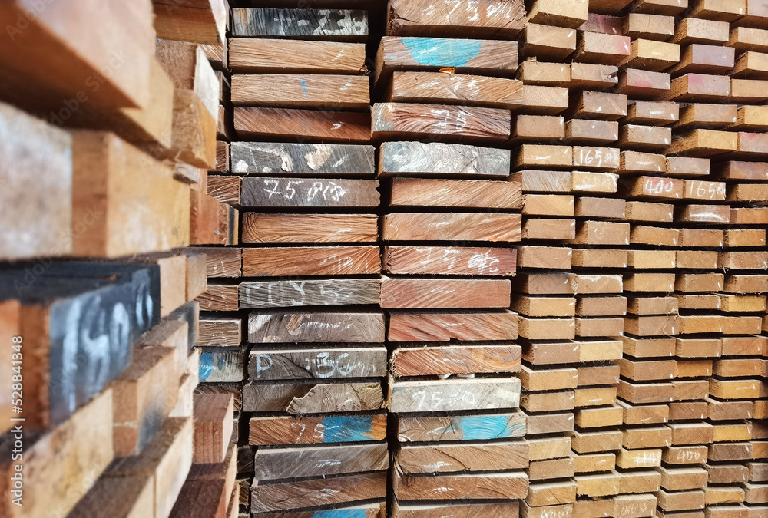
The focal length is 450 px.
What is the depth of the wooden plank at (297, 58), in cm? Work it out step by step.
Edge pixels: (228, 55), (365, 55)
Physical size ≈ 19.4 cm
Size in pixels = 365 - 228 = 137 px
Depth = focal length * physical size / size in pixels = 450 * 19.4 / 137 = 63.7 cm
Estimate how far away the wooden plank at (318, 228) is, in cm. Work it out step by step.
Edge pixels: (242, 227), (377, 227)
Physical size ≈ 19.4 cm
Size in pixels = 377 - 242 = 135 px
Depth = focal length * physical size / size in pixels = 450 * 19.4 / 135 = 64.7 cm
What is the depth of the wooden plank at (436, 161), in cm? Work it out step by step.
Edge pixels: (378, 158), (510, 161)
Physical size ≈ 18.8 cm
Size in pixels = sqrt((510 - 378)^2 + (161 - 158)^2) = 132 px
Depth = focal length * physical size / size in pixels = 450 * 18.8 / 132 = 64.1 cm
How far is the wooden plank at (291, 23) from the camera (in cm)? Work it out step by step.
Edge pixels: (231, 20), (368, 26)
Physical size ≈ 19.9 cm
Size in pixels = sqrt((368 - 231)^2 + (26 - 20)^2) = 137 px
Depth = focal length * physical size / size in pixels = 450 * 19.9 / 137 = 65.4 cm
